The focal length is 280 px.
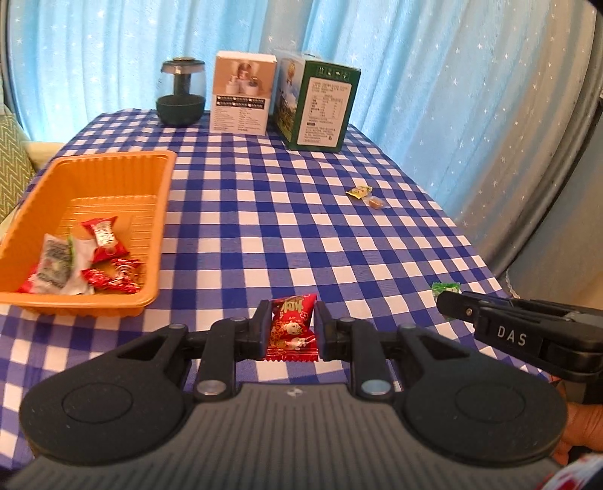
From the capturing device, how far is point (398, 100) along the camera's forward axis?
2.709 ft

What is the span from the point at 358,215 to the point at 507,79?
2.977 feet

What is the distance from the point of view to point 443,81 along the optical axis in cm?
73.7

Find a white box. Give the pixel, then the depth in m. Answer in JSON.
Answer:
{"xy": [243, 92], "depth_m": 0.558}

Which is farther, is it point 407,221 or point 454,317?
point 407,221

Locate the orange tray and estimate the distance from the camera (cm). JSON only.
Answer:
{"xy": [162, 196], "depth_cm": 30.2}

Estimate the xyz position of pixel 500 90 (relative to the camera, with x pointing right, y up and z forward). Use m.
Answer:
(0.769, 0.550, 0.724)

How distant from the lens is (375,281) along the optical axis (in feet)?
1.170

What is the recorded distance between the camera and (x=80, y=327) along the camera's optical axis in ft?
0.725

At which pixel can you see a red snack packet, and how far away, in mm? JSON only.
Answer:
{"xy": [291, 327], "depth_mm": 135}

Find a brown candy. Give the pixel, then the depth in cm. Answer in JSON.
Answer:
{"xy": [374, 204], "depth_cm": 48.6}

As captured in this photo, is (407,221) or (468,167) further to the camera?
(468,167)

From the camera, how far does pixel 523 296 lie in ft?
3.110

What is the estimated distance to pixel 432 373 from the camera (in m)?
0.061

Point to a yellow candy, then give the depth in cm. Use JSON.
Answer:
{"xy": [359, 191], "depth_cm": 49.6}

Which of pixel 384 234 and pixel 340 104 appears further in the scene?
pixel 340 104

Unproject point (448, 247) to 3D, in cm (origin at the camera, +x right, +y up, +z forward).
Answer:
(27.4, -1.6, 44.5)

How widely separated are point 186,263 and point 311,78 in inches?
16.41

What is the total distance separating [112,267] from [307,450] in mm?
324

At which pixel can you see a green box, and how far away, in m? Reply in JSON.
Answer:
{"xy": [319, 100], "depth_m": 0.527}

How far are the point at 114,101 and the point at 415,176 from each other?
3.960ft

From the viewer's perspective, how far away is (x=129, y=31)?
64.2 cm

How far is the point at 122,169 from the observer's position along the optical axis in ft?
1.184
